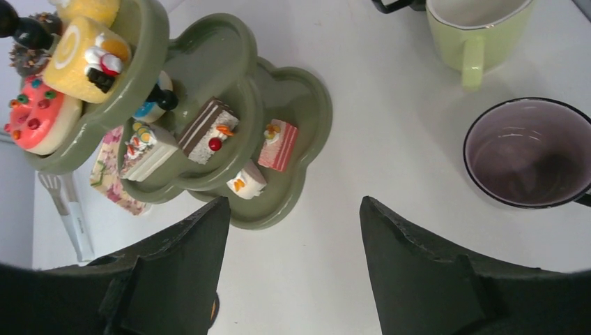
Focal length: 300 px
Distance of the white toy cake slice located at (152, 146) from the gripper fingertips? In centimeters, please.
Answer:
24.4 cm
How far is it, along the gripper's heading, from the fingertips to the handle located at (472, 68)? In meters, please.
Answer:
0.139 m
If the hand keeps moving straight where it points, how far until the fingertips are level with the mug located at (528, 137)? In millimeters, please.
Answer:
124 mm
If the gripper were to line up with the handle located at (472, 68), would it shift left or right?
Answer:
Right
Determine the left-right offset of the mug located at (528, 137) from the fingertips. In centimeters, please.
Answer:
Right: 22.8 cm
